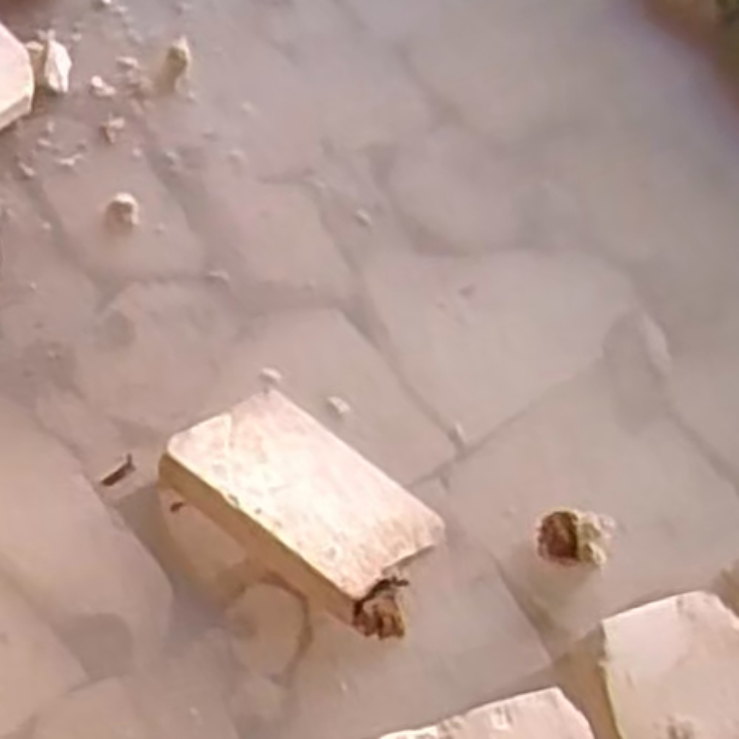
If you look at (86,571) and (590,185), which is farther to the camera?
(590,185)

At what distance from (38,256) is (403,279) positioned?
146 mm

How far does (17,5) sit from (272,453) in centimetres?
21.8

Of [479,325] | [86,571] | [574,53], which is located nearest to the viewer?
[86,571]

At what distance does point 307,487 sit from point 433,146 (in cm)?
21.0

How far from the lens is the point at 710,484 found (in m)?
0.46

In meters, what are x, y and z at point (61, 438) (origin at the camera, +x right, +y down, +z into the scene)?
(-0.112, 0.025, 0.427)

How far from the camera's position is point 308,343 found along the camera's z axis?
47.5cm

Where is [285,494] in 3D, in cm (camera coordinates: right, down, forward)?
(-2.6, 3.9, 37.1)

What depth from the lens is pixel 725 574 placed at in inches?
15.66

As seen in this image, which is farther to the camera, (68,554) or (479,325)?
(479,325)

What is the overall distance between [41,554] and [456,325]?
190mm

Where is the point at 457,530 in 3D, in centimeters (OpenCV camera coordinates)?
(3.1, 5.9, 43.7)

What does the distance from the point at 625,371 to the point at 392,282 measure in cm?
9.7

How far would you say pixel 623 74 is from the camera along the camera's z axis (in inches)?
21.04

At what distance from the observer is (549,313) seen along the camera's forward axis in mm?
496

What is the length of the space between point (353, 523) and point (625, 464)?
0.443ft

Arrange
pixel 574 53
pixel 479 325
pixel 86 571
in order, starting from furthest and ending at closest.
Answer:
pixel 574 53, pixel 479 325, pixel 86 571

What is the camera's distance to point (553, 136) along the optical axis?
21.27 inches

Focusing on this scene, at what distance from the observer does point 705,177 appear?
0.52 meters

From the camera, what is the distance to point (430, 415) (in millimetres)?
469

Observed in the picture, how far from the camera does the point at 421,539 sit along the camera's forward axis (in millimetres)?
379
